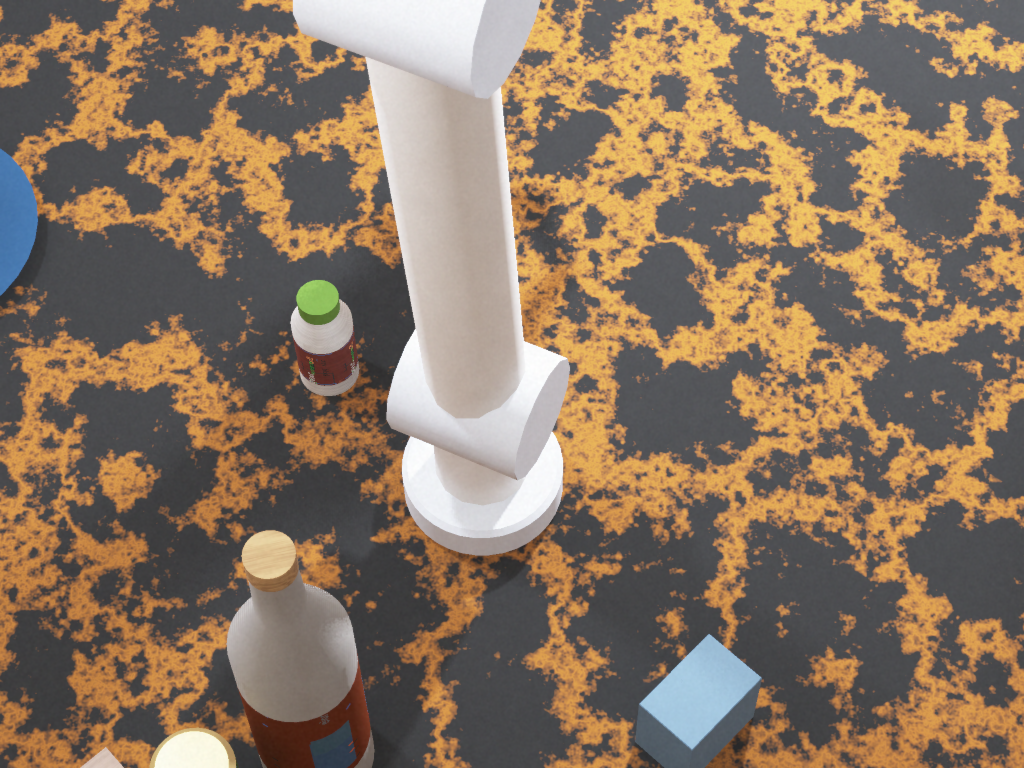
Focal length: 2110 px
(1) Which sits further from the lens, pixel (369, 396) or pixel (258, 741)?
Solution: Seen from the camera, of pixel (258, 741) and pixel (369, 396) the further one is pixel (369, 396).
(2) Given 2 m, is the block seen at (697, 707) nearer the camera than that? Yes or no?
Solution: yes
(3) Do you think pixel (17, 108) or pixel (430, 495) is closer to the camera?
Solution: The nearer to the camera, of pixel (17, 108) and pixel (430, 495), is pixel (430, 495).
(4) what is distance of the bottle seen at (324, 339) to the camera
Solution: Along the camera's viewing axis, the bottle seen at (324, 339) is 1.51 m out.
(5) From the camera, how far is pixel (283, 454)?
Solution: The estimated depth of pixel (283, 454) from the camera is 1.55 m.
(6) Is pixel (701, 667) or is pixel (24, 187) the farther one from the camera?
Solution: Comparing how far pixel (701, 667) and pixel (24, 187) are from the camera, the farther is pixel (24, 187).
